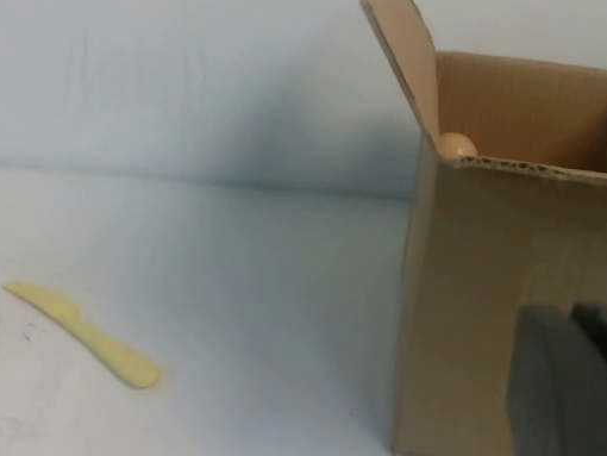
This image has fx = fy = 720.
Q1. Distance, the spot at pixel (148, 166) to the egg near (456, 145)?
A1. 330 millimetres

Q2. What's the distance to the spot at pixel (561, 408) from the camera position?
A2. 86 millimetres

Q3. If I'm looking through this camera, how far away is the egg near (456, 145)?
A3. 596 millimetres

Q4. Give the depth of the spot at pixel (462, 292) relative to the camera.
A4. 350 millimetres

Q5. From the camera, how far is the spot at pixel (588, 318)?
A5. 109 millimetres

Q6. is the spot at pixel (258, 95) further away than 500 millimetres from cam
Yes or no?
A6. Yes

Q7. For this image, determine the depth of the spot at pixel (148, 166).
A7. 754 millimetres

